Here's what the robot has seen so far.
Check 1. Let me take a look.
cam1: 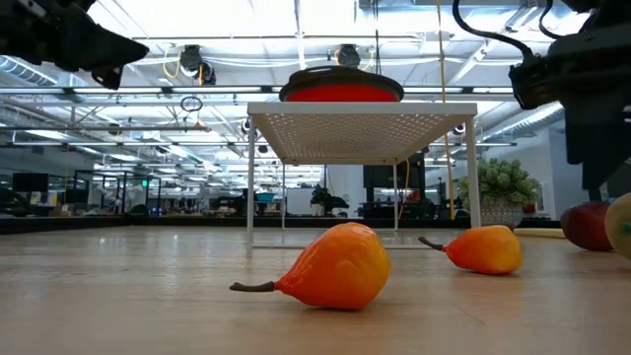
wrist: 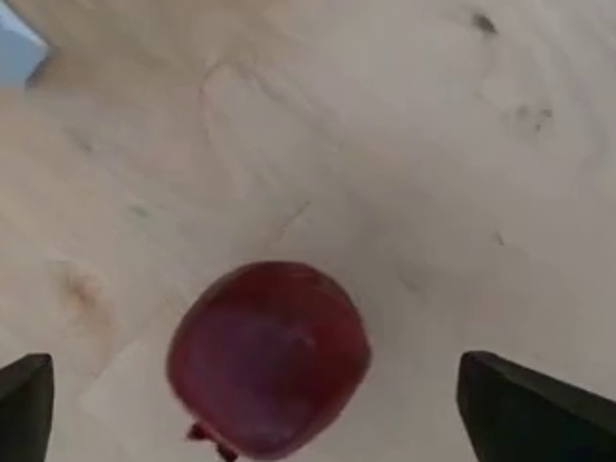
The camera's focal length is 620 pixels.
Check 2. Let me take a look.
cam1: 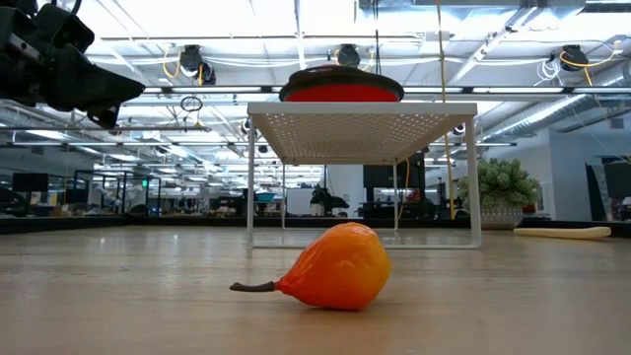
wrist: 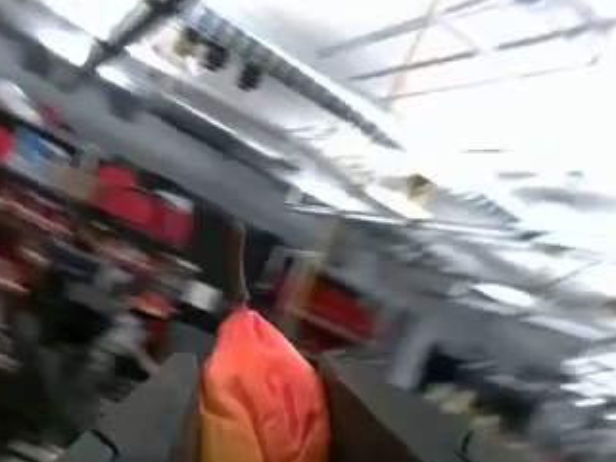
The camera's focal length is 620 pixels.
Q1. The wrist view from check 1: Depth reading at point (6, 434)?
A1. 7.8 centimeters

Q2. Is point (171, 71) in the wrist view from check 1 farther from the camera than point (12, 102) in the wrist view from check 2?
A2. no

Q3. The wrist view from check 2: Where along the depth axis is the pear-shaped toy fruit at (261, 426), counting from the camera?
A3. 9.2 centimeters

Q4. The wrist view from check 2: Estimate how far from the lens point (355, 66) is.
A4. 474.8 centimeters

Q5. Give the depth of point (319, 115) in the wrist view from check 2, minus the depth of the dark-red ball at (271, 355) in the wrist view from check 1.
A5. 506.1 centimeters

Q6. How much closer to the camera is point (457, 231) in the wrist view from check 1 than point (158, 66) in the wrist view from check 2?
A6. 454.0 centimeters

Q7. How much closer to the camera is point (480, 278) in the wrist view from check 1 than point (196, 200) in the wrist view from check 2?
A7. 492.7 centimeters

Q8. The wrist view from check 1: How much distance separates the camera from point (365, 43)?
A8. 16.6 centimeters

